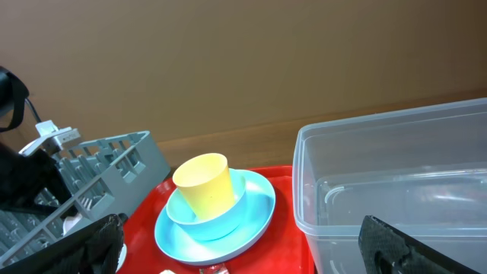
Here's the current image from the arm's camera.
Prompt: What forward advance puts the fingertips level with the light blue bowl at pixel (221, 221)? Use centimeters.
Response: 16 centimeters.

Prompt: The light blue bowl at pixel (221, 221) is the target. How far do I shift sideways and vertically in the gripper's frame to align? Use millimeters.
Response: Left 26 millimeters, down 153 millimeters.

